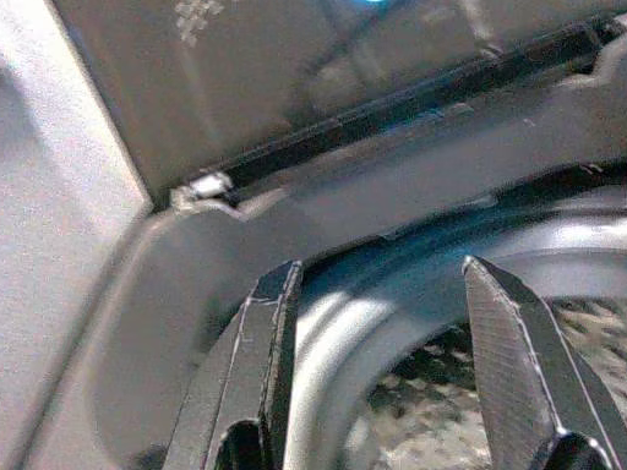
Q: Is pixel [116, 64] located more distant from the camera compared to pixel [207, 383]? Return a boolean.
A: true
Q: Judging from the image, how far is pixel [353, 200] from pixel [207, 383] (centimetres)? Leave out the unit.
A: 32.8
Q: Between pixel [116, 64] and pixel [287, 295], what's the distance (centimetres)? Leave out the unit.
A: 33.5
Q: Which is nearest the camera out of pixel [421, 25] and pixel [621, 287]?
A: pixel [421, 25]
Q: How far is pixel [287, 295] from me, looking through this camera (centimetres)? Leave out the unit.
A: 9.2
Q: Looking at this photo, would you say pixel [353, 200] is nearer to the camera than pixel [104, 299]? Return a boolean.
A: false
